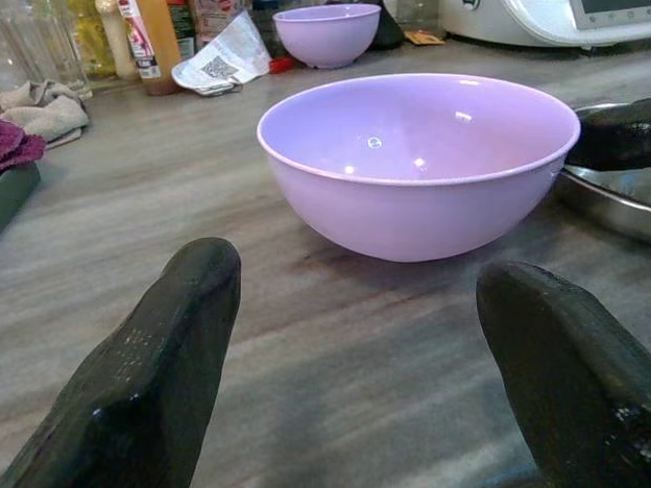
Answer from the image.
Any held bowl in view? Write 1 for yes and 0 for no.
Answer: 0
